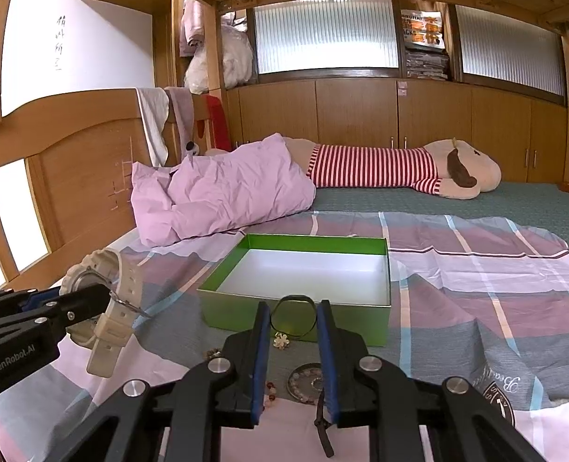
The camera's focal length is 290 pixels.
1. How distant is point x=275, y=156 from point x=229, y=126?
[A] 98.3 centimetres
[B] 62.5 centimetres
B
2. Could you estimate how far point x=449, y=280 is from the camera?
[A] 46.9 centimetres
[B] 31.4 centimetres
A
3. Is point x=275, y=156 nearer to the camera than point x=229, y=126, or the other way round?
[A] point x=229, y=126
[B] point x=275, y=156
B
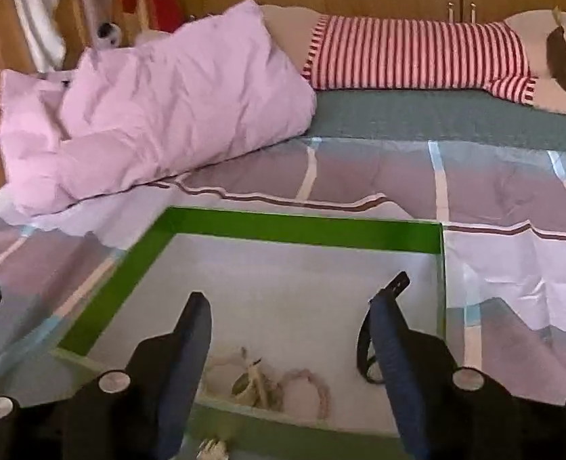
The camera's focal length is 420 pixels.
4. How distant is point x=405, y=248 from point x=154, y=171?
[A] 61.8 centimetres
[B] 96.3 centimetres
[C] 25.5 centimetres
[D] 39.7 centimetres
D
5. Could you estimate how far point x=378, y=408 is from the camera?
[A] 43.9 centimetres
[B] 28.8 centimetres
B
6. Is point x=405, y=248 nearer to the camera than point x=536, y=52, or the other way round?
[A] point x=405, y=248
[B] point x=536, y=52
A
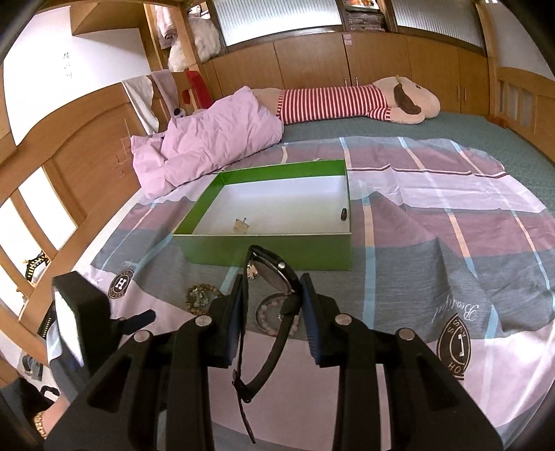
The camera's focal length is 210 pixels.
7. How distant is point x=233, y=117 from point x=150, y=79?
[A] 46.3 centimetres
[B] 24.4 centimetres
A
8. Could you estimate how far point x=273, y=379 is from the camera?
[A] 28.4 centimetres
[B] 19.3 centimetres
B
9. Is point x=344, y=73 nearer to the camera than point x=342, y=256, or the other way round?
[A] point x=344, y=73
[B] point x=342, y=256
B
